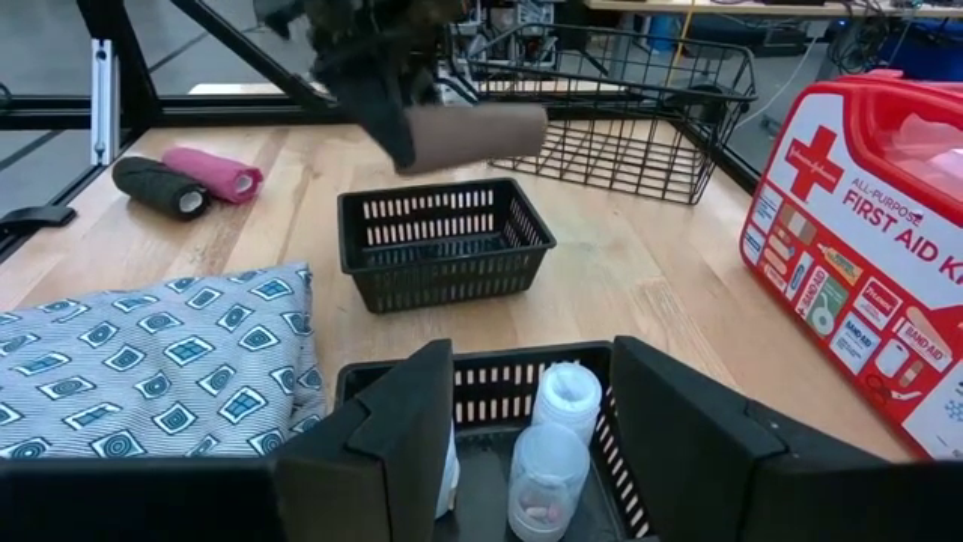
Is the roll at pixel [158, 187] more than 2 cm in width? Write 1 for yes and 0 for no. 1
